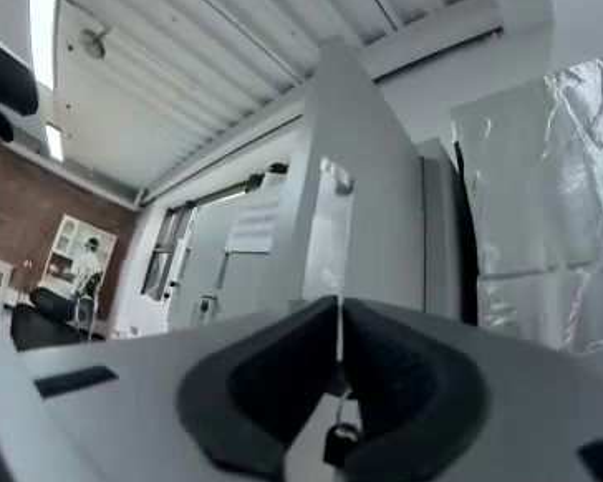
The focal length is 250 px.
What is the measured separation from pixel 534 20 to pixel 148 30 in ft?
7.105

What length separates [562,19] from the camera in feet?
1.355

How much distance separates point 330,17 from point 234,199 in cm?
108.5

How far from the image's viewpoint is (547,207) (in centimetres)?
24.7

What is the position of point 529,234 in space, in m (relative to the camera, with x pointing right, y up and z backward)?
(0.307, -0.008, -0.261)

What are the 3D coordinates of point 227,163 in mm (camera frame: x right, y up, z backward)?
(-674, 669, -2166)

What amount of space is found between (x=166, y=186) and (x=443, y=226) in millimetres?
3799

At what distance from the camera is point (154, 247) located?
12.925ft

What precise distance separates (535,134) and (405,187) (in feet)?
0.862

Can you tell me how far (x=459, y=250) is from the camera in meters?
0.323

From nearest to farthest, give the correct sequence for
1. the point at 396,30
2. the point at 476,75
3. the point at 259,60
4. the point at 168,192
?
the point at 476,75
the point at 396,30
the point at 259,60
the point at 168,192

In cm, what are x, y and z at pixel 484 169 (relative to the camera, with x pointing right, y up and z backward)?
(29.0, 10.2, -32.0)

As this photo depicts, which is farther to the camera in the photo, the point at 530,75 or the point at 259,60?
the point at 259,60

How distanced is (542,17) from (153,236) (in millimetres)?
4884

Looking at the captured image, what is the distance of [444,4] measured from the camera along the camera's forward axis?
2.365 feet

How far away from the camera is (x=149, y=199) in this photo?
4.073 metres

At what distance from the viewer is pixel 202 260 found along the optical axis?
807mm

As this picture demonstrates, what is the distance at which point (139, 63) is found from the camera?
1.471m

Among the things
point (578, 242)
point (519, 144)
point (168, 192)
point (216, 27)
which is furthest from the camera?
point (168, 192)

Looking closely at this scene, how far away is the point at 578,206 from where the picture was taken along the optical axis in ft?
0.702

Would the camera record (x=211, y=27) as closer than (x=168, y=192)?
Yes

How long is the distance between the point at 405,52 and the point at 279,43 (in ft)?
2.494

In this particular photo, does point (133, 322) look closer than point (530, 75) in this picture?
No
